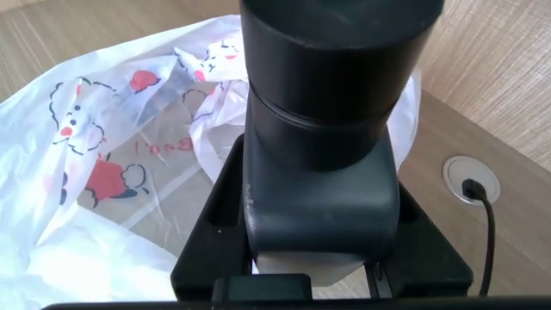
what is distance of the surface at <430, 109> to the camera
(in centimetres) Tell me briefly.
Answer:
The surface at <430, 109> sits 33.3 cm from the camera.
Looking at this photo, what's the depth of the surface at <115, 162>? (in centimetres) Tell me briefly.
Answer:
Relative to the camera, the surface at <115, 162> sits at a depth of 27.0 cm.
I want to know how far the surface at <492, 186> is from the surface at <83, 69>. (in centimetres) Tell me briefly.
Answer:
Between the surface at <492, 186> and the surface at <83, 69>, the distance is 40.3 cm.
